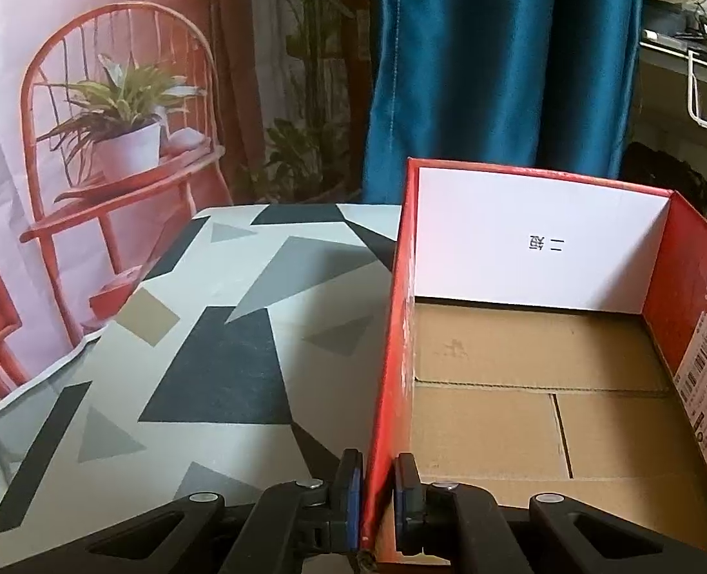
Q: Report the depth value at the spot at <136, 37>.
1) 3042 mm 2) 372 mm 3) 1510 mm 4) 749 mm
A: 4
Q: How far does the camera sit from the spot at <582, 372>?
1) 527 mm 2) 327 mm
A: 2
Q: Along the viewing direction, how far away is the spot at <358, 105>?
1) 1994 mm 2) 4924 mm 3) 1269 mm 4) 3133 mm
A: 3
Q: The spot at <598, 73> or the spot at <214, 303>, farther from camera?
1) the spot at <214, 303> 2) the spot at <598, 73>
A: 2
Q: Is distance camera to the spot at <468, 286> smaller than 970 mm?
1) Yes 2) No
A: 1
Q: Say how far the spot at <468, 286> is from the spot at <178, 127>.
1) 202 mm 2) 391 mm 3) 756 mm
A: 3
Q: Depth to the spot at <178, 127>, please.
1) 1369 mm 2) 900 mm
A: 2
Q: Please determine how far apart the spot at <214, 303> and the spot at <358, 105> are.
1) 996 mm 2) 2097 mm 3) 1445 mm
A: 1
